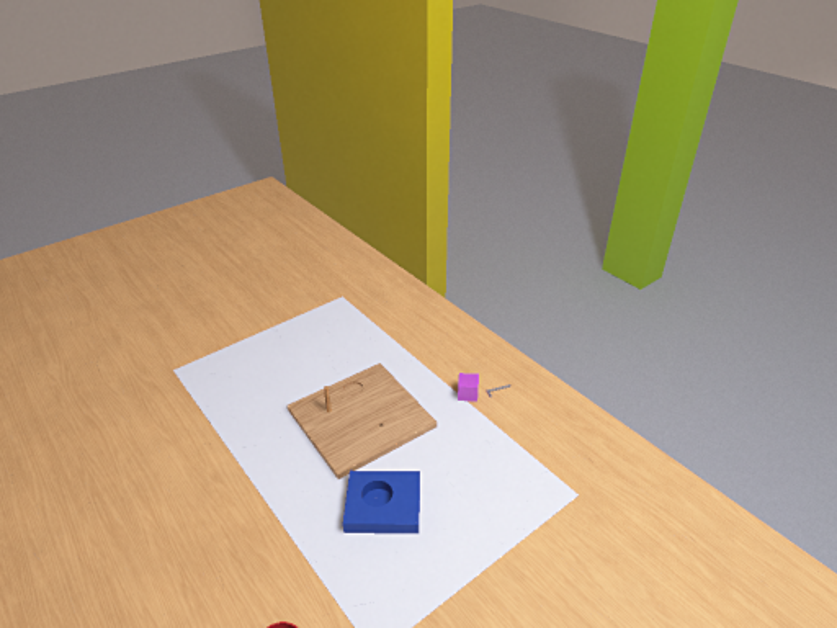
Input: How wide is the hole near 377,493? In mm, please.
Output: 41 millimetres
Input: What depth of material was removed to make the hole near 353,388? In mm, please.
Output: 4 millimetres
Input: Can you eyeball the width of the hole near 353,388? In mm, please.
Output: 32 millimetres
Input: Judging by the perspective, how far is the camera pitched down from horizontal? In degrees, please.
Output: 37°
